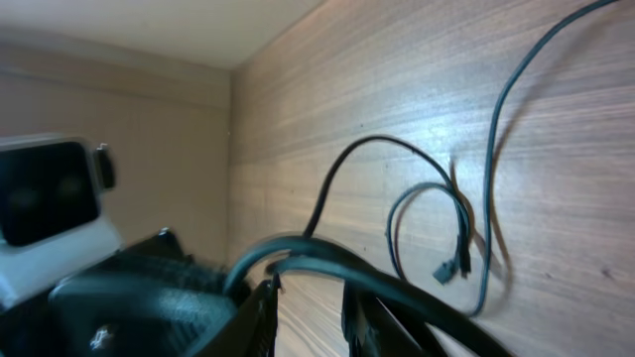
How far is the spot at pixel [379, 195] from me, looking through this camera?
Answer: Approximately 44.2cm.
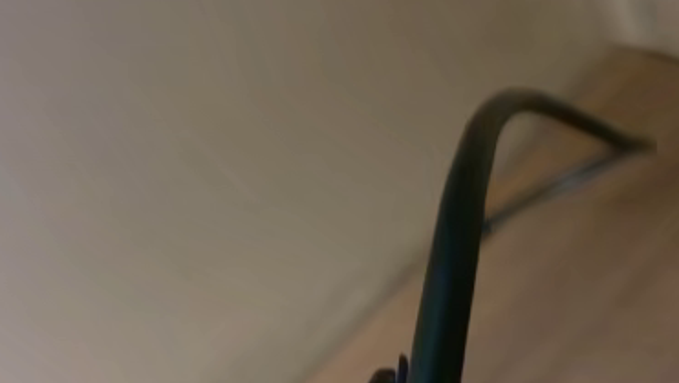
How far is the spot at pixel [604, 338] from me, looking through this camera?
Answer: Approximately 31.2cm.
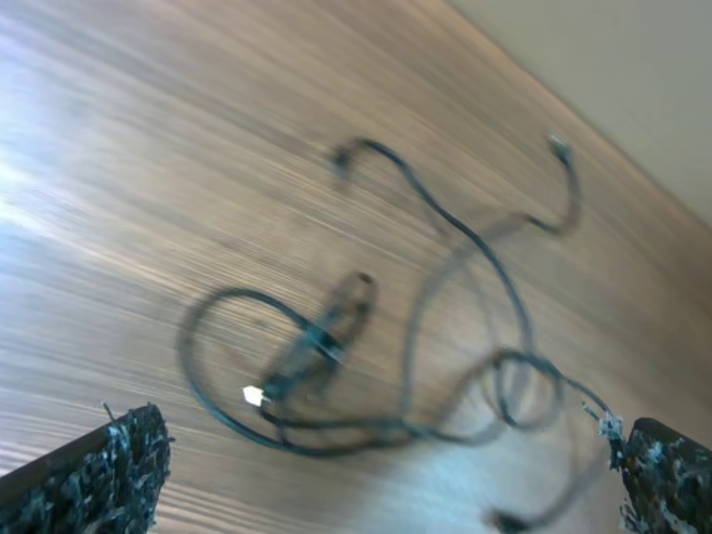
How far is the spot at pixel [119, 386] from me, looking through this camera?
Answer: Approximately 34.6cm.
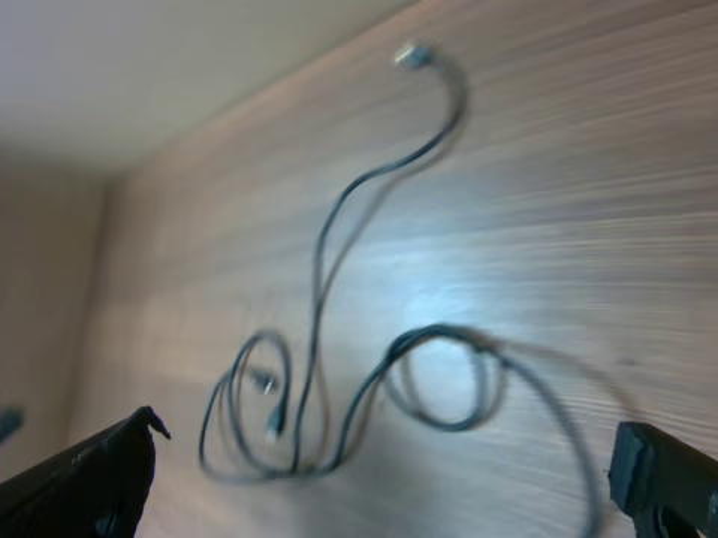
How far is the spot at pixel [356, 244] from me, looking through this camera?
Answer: Approximately 46.3cm.
